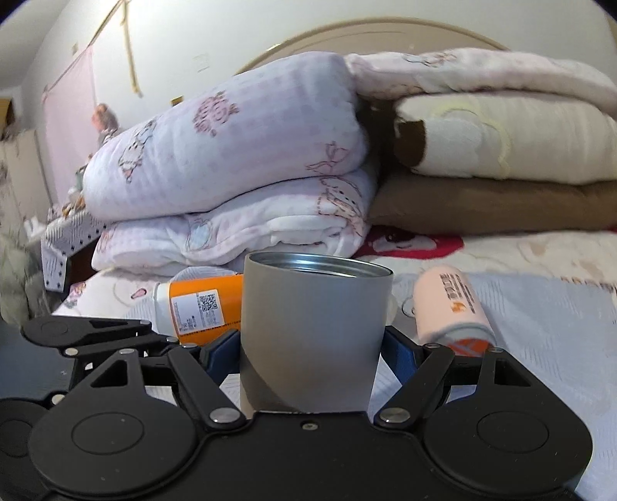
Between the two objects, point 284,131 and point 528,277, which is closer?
point 528,277

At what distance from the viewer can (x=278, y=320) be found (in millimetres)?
108

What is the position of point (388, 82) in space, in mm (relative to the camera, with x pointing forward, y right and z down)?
(392, 131, -307)

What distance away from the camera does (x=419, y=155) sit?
1.326ft

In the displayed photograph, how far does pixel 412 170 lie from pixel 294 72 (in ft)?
0.82

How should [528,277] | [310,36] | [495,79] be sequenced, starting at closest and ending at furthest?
[528,277] → [495,79] → [310,36]

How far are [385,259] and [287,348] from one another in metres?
0.35

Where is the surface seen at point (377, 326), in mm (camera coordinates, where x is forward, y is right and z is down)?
(116, 28, 25)

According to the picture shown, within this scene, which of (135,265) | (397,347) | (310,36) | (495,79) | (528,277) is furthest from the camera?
(310,36)

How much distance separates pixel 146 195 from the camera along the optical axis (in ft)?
1.48

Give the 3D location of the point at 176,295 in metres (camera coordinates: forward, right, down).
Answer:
(0.265, -0.133, 0.028)

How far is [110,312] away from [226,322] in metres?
0.34

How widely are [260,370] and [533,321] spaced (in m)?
0.27

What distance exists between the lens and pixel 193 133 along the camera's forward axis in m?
0.38

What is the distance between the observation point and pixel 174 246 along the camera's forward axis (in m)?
0.49

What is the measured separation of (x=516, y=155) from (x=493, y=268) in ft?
0.63

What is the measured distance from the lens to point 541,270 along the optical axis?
312 millimetres

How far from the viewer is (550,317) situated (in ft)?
0.71

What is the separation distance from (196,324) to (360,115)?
435 millimetres

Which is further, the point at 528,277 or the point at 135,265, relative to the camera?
the point at 135,265

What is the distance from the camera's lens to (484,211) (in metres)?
0.40

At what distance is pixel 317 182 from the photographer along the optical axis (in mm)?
427

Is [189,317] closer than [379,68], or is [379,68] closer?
[189,317]
